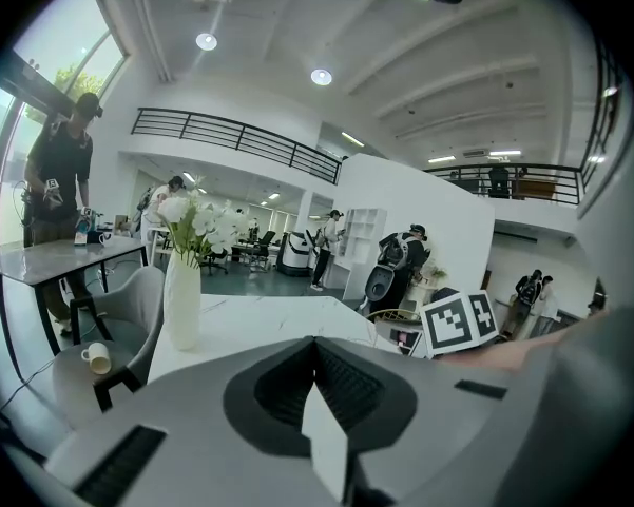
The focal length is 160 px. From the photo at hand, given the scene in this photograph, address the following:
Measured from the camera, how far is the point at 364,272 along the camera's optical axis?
298.3cm

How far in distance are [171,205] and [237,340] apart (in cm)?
32.4

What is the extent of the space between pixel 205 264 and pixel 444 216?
4187 millimetres

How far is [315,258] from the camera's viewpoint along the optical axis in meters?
3.957

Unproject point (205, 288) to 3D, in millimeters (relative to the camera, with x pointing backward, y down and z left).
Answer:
(-2030, 511, 1657)

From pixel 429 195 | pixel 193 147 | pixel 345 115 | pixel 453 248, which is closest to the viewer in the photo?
pixel 453 248

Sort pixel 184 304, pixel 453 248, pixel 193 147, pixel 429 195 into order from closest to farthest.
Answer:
pixel 184 304
pixel 453 248
pixel 429 195
pixel 193 147

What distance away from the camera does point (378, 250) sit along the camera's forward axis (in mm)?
3029

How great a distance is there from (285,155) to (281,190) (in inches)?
41.73

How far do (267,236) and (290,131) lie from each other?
3128mm

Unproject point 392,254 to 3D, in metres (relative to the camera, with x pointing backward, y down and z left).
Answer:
(-1.913, 0.010, -0.959)

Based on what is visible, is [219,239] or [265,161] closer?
[219,239]

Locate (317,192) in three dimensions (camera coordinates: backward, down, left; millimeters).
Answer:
(-4364, -1739, -6)

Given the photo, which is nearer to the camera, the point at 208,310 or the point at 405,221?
the point at 208,310

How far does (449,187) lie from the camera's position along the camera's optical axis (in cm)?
191.2

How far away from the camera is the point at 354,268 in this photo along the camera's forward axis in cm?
287.2

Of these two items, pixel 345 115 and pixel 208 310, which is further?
pixel 345 115

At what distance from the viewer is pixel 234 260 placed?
402.8cm

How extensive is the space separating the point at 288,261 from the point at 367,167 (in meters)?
2.959

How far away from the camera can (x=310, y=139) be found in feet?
13.617

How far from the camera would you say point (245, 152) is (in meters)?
3.374

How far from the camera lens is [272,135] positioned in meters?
3.572

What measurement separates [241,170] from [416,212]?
3898 millimetres
